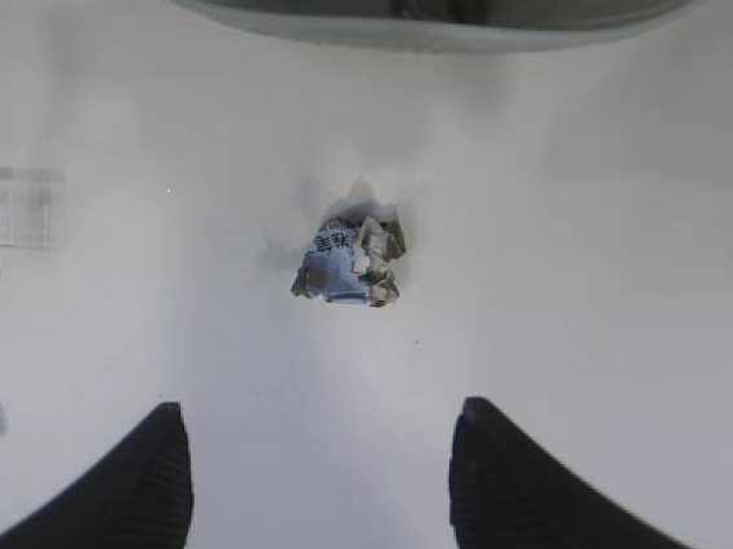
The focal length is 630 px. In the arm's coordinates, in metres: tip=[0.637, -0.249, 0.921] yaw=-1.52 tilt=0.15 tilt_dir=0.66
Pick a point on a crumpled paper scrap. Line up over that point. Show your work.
Crumpled paper scrap: pixel (349, 258)
Spot straight below the gripper: (337, 261)
Error right in the image ≈ 0.004 m
Error up in the image ≈ 0.001 m
Image right, in the arm's axes = (cos(yaw), sin(yaw)) = (cos(-1.52), sin(-1.52)) = (0.051, -0.999)
Image up, in the arm's axes = (-sin(yaw), cos(yaw)) = (0.999, 0.051)
Move = error right * image right + error up * image up = 0.004 * (0.051, -0.999) + 0.001 * (0.999, 0.051) = (0.001, -0.004) m
New position = tip + move = (0.637, -0.249) + (0.001, -0.004) = (0.638, -0.253) m
Distance to move = sqrt(0.001^2 + (-0.004)^2) = 0.004 m
Lined up already (within 0.02 m)? 0.004 < 0.02, so yes
